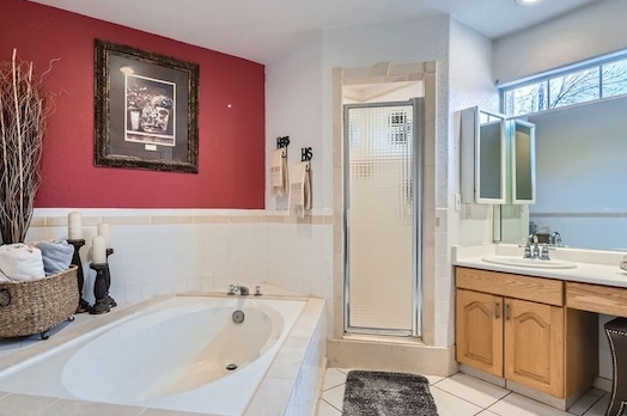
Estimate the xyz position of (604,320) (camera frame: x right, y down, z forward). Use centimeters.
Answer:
(177, 69, 215)

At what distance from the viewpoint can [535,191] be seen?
2579mm

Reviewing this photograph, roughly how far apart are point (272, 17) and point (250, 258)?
5.84 ft

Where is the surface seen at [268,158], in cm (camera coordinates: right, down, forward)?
(-39, -42, 292)

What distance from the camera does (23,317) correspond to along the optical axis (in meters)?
1.45

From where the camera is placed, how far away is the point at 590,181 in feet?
8.06

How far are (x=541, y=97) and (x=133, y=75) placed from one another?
2.88 metres

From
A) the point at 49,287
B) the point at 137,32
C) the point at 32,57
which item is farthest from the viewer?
the point at 137,32

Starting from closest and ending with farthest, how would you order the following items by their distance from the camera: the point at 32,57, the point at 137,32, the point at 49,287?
the point at 49,287, the point at 32,57, the point at 137,32

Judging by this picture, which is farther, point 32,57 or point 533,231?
point 533,231

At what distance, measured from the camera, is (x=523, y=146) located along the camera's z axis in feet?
8.67

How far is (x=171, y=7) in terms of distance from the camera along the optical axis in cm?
212

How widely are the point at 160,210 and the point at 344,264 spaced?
1379 mm

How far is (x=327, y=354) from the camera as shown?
240 centimetres

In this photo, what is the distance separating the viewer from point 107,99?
2.23 m

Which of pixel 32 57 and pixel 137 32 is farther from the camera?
pixel 137 32

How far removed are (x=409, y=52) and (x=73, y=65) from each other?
2180 millimetres

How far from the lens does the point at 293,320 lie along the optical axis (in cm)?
195

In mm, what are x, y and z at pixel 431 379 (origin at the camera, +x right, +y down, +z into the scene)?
(763, 1119, 2235)

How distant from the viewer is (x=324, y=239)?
2.47 meters

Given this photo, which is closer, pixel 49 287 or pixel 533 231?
pixel 49 287

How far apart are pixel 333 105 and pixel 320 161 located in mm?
404

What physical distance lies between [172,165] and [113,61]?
2.52ft
